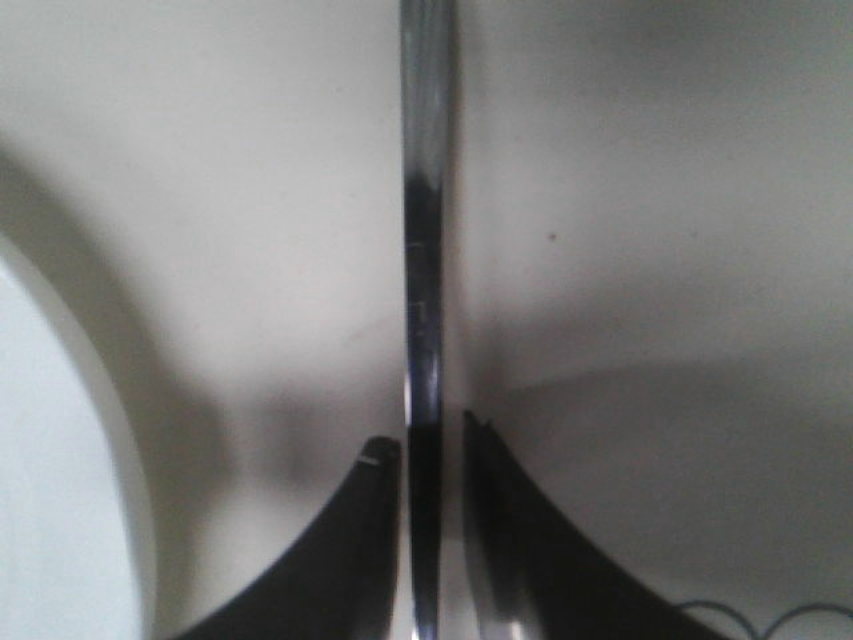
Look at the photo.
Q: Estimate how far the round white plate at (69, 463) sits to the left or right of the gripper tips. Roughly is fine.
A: 0.07 m left.
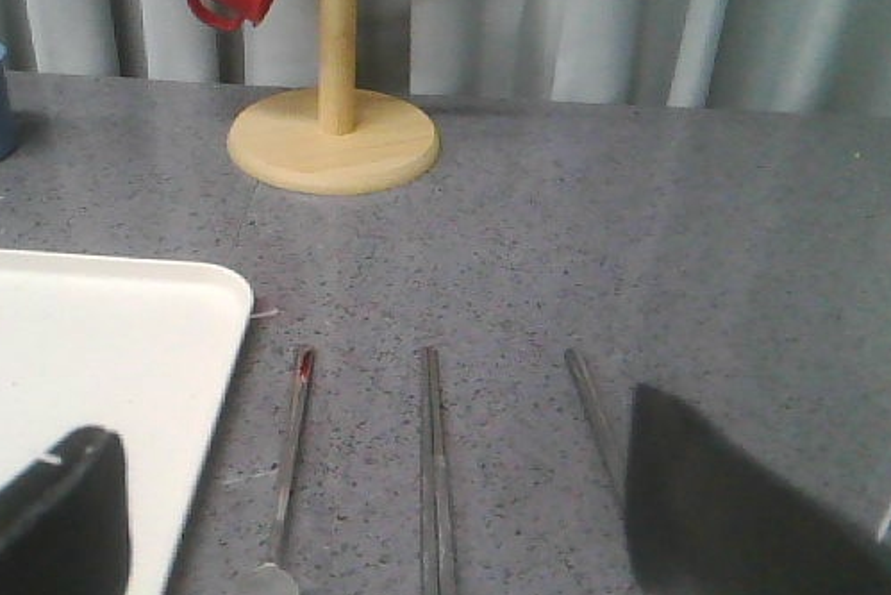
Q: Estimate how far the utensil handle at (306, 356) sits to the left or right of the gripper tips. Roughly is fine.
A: 0.03 m left.
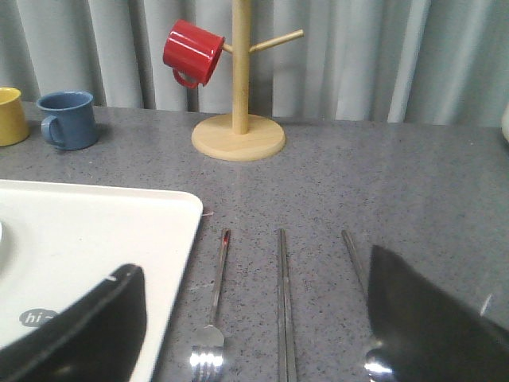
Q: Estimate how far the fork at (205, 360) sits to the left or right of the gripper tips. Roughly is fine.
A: 0.04 m left.
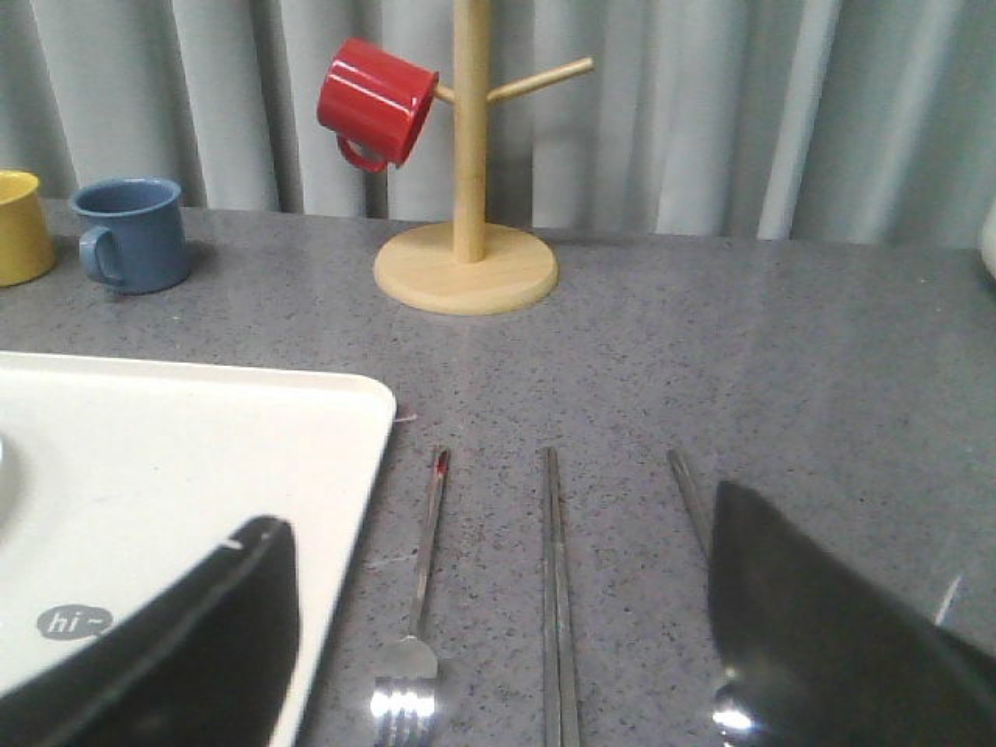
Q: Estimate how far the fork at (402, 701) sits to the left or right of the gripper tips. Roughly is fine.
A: 0.04 m left.
